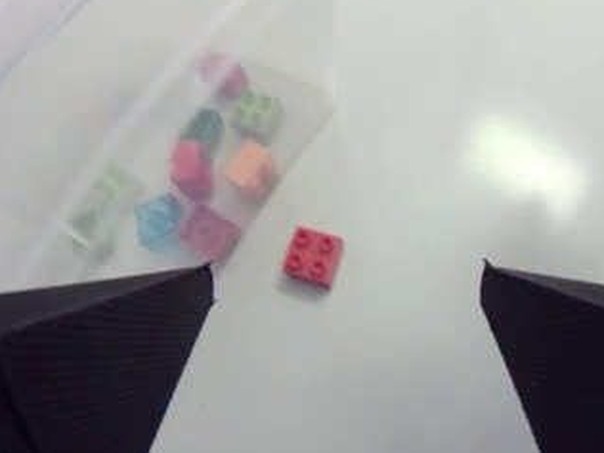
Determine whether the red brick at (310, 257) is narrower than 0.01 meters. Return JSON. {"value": false}
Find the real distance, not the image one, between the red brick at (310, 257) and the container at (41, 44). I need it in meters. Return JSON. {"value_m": 0.230}
